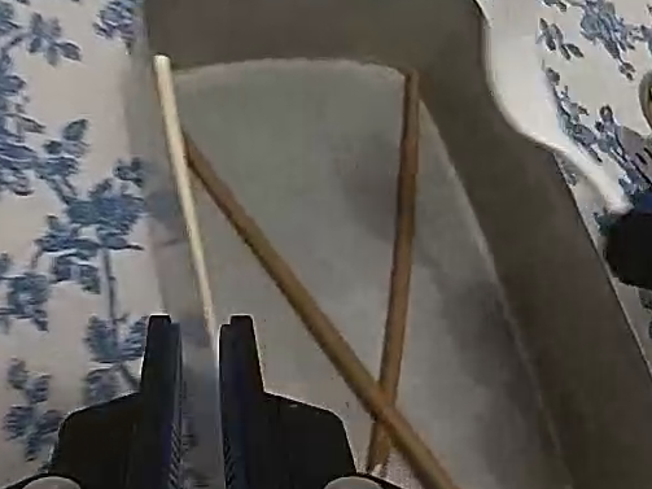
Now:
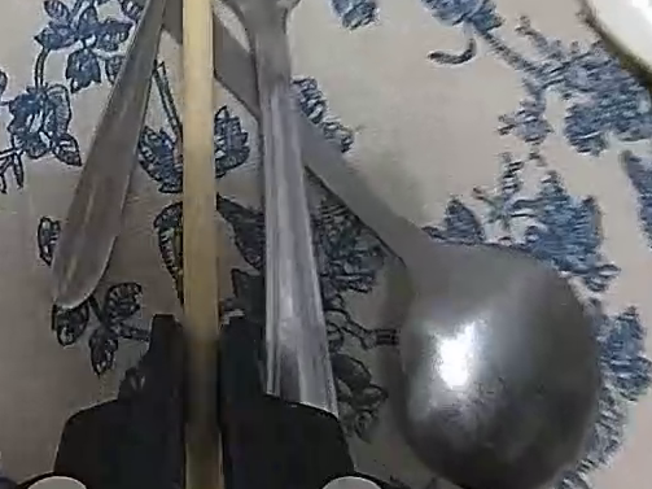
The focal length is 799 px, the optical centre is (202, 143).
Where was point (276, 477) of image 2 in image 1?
on the gripper
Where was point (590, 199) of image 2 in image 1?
out of view
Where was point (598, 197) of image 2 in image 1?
out of view
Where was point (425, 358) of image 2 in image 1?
out of view
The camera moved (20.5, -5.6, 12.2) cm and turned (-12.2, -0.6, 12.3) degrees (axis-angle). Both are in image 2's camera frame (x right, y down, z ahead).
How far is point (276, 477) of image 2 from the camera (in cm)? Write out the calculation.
In image 1: it moves with the camera, so can't triangulate
Depth ≈ 8.4 cm
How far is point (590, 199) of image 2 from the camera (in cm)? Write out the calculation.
In image 1: out of view, so can't triangulate
Depth ≈ 15.6 cm
